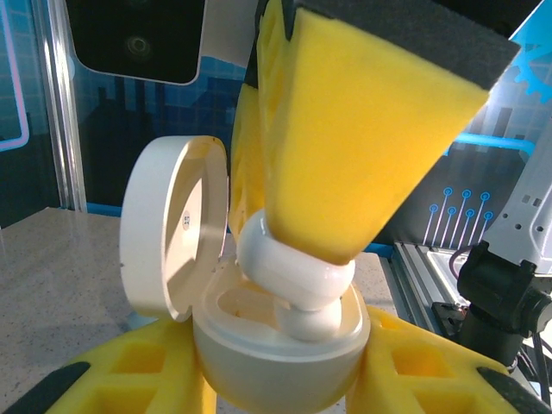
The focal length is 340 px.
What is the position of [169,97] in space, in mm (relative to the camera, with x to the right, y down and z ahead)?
(-215, -219, 675)

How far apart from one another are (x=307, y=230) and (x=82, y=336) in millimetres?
443

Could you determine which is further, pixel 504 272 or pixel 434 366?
pixel 504 272

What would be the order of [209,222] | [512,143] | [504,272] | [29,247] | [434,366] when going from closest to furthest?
[434,366] < [209,222] < [504,272] < [29,247] < [512,143]

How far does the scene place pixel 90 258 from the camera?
0.552 m

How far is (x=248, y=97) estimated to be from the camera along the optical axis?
0.098 metres

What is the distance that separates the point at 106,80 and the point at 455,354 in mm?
773

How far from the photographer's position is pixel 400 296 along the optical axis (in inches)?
22.15

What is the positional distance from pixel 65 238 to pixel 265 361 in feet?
2.168

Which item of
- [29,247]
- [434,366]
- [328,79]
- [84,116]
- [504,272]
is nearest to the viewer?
[328,79]

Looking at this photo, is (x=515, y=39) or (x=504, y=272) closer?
(x=504, y=272)

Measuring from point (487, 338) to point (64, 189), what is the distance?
2.685 ft

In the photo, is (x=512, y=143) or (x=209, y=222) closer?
(x=209, y=222)

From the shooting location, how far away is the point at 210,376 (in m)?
0.072

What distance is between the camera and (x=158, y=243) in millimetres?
63

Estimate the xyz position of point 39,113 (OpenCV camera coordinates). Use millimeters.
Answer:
(-471, -185, 660)

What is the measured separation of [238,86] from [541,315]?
57.8 centimetres

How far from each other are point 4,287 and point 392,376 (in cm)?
57.2

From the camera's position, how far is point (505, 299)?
347mm

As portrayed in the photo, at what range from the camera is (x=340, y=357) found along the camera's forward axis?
0.221 ft

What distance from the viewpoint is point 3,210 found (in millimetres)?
613

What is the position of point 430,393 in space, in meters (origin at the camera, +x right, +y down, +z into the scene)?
(0.028, 0.034, 0.061)

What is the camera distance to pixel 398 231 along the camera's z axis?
711 millimetres
